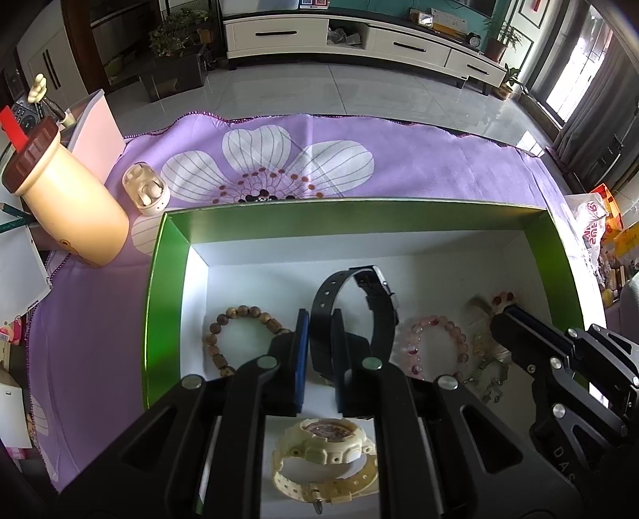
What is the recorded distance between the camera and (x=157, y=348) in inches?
3.50

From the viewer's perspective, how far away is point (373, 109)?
40.96 inches

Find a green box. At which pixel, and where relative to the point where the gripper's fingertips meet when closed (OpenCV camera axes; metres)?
[158,279], offset (-0.077, -0.022, -0.032)

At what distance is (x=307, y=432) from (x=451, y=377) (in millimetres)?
83

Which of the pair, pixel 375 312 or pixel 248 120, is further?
pixel 248 120

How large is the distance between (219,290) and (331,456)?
131 millimetres

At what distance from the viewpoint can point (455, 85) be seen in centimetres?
134.5

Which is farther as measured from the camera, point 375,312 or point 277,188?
point 277,188

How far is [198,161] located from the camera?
0.22m

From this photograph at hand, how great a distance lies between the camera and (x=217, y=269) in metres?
0.17

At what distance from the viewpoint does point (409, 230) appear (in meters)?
0.15

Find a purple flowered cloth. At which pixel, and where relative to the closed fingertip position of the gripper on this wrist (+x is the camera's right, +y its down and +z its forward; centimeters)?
[320,159], offset (0.1, -12.7, 9.9)

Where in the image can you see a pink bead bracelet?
(435,331)

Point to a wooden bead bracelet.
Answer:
[236, 319]

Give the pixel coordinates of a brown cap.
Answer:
(31, 157)

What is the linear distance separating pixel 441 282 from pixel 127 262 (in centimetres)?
27.0

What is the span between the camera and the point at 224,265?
6.77 inches

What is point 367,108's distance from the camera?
3.408 feet

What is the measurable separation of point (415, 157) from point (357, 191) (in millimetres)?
94

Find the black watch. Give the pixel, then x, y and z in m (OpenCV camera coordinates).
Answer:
(360,308), at (0.027, 0.037, 0.162)

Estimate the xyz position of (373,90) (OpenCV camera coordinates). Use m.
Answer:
(0.302, -0.914, 1.131)

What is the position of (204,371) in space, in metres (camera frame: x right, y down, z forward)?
(-0.078, 0.080, 0.138)

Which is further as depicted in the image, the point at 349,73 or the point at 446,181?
the point at 349,73
